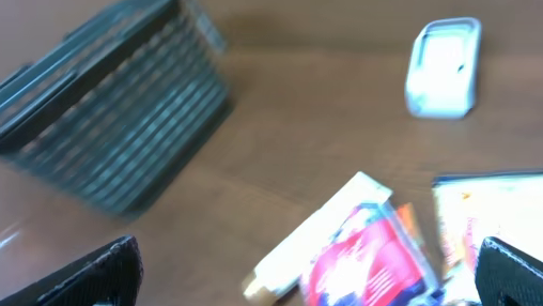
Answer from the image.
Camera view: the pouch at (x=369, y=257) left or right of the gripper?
Right
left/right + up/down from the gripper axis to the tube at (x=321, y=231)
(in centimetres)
1.6 centimetres right, 23.2 centimetres down
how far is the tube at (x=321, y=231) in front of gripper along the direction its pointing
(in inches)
10.9 inches
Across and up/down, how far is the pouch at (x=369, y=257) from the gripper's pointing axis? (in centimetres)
6.1 centimetres right, 18.9 centimetres down
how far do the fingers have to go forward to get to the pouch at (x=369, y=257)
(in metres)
0.189 metres
